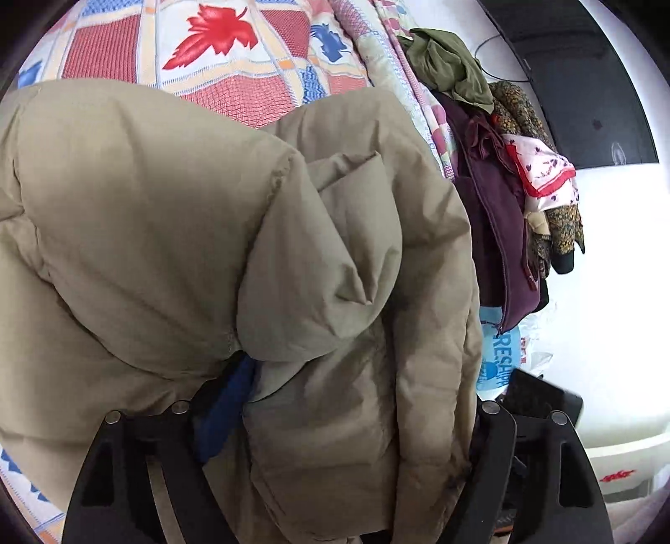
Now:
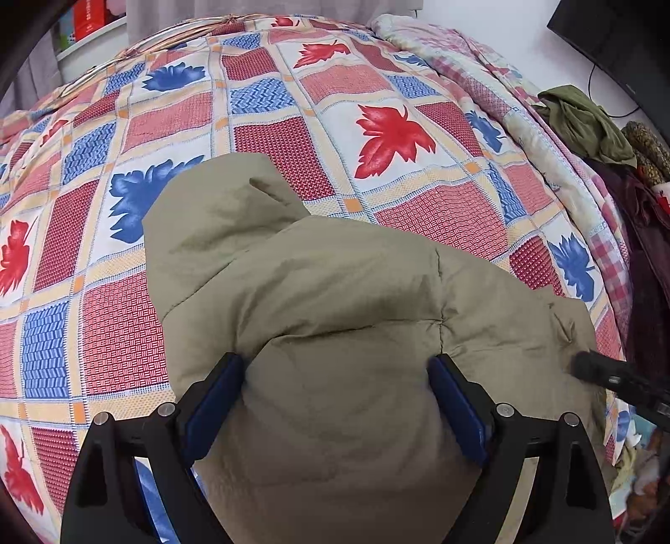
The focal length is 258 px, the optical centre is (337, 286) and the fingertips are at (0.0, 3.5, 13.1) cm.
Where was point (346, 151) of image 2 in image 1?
[165, 45]
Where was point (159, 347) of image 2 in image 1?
out of view
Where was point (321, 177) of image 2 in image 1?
[131, 69]
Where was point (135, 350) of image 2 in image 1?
out of view
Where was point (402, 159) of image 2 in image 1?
[214, 52]
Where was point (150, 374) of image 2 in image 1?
out of view
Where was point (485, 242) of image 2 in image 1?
[268, 126]
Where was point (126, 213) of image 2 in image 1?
out of view
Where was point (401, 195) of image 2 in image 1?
[198, 83]
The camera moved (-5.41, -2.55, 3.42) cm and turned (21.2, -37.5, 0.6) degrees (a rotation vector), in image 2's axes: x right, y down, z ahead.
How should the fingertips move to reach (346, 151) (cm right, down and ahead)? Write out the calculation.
Match in image 1: (165, 45)
Lens distortion: too large to triangulate
Estimated depth ≈ 27.4 cm
Right of the camera ≈ 1.0 cm
Down from the camera ≈ -15.9 cm
From the fingertips = (right, down, depth) − fingertips = (1.0, -15.9, 27.4) − (0.0, 3.5, 13.1) = (1.0, -19.4, 14.3) cm
Would closing now pinch that exact spot? no
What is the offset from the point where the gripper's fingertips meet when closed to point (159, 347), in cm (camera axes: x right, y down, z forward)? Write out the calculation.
Match in image 1: out of view, so can't triangulate
Estimated depth ≈ 15.6 cm
Right of the camera ≈ -13.4 cm
Down from the camera ≈ 4.6 cm
From the fingertips = (right, down, depth) − fingertips = (-13.4, 4.6, 15.6) − (0.0, 3.5, 13.1) = (-13.4, 1.1, 2.5) cm
Would closing now pinch that exact spot? no
